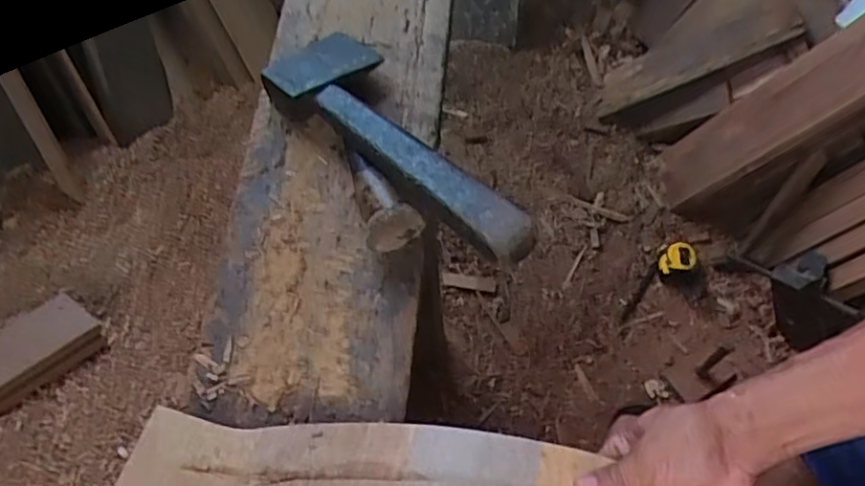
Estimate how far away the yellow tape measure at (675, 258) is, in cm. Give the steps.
Edges: (658, 260), (698, 260)
Actual size across the line of sight ≈ 7.1 cm
Size in pixels = 698 - 658 = 40 px
Focal length ≈ 680 px
Depth = focal length · actual size / size in pixels = 680 · 7.1 / 40 = 120.7 cm
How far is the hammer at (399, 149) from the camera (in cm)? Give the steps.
Edges: (273, 61), (535, 244)
Actual size across the line of sight ≈ 29.1 cm
Size in pixels = √((535 - 273)² + (244 - 61)²) = 320 px
Depth = focal length · actual size / size in pixels = 680 · 29.1 / 320 = 61.8 cm
